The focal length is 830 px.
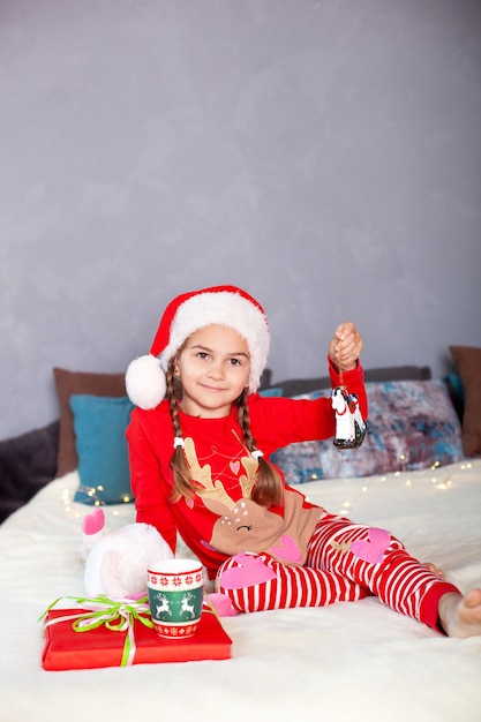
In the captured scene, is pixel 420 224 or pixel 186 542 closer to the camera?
pixel 186 542

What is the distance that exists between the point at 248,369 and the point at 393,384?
113 centimetres

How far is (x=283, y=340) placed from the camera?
121 inches

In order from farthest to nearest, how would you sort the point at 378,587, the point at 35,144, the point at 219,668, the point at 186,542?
the point at 35,144 > the point at 186,542 > the point at 378,587 > the point at 219,668

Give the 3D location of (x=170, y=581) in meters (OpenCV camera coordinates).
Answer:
(-0.11, 0.33, 1.24)

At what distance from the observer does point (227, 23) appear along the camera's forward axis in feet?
9.79

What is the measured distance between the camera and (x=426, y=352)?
325cm

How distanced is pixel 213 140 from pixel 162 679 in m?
2.23

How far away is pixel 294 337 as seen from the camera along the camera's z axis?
3072 millimetres

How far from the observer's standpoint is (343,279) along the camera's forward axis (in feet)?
10.3

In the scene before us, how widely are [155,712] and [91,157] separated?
219cm

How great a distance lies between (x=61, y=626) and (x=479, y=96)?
9.23 feet

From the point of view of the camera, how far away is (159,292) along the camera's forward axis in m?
2.92

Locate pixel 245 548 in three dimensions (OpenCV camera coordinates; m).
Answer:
(0.01, 0.38, 1.69)

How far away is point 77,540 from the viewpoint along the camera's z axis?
2006 millimetres

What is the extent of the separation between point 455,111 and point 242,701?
9.16 feet

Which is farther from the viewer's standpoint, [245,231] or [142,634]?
[245,231]

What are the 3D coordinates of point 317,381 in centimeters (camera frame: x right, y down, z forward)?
(27, 7, 291)

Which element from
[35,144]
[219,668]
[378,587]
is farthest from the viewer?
[35,144]

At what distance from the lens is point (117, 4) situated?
9.43 feet

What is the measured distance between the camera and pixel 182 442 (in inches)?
69.9

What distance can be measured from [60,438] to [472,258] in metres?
1.76

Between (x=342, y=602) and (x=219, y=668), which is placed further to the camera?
(x=342, y=602)
